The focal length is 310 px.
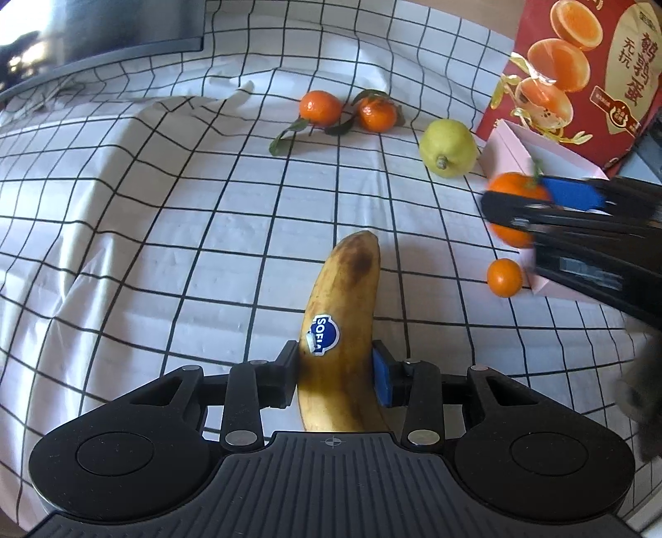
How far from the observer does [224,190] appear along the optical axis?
239 millimetres

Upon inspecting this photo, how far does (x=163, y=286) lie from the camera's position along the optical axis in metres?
0.18

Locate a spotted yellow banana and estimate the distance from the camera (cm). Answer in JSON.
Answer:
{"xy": [345, 331], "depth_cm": 13.6}

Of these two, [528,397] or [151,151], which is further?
[151,151]

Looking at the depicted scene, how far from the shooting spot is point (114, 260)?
0.18m

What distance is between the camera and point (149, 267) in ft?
0.61

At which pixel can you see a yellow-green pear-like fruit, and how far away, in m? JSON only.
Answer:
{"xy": [447, 148], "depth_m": 0.254}

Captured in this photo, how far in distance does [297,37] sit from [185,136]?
18.8 centimetres

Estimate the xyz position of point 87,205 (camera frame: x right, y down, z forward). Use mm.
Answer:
(-190, -53, 181)

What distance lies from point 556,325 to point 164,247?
1.036ft

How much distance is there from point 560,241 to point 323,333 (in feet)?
0.34

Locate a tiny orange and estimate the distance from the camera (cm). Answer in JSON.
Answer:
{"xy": [504, 278], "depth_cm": 20.0}

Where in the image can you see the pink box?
(533, 152)

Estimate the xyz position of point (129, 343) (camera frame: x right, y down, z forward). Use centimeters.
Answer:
(-12.1, 4.2, 15.4)

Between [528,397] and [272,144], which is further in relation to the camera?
[272,144]

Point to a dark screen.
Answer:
(103,29)

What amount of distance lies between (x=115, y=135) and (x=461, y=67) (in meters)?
0.44

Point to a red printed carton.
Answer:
[579,70]

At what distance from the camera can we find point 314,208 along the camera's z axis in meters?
0.24

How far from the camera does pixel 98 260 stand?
0.17 m

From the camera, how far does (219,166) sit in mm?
256

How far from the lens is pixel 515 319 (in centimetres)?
20.6

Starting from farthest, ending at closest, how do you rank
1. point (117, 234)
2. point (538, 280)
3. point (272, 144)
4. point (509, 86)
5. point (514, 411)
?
point (509, 86) → point (272, 144) → point (538, 280) → point (117, 234) → point (514, 411)
